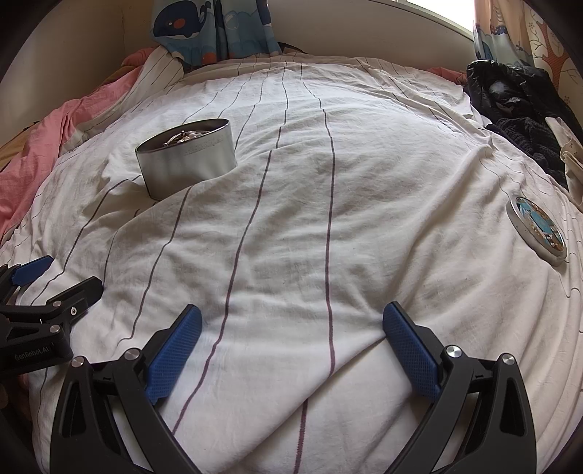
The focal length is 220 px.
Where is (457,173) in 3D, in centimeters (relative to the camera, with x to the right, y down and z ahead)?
(17.0, -7.4, 17.8)

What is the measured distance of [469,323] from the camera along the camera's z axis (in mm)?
84

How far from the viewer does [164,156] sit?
0.483 ft

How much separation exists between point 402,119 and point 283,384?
1.129 ft

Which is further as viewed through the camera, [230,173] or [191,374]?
[230,173]

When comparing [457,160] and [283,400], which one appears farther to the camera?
[457,160]

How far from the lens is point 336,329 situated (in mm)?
100

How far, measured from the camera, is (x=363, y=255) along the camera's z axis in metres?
0.127

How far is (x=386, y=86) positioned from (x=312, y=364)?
2.359 feet

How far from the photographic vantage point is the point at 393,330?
8.9 cm

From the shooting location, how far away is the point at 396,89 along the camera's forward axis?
481 millimetres

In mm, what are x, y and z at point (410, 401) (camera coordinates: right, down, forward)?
(49, 64, 67)

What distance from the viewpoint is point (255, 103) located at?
36.7cm

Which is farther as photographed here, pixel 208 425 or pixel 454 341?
pixel 454 341

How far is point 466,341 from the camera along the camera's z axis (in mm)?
78

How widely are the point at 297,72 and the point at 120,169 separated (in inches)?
23.70

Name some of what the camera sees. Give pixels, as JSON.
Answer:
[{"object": "lid", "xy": [539, 227]}]

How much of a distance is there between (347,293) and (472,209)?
0.143m
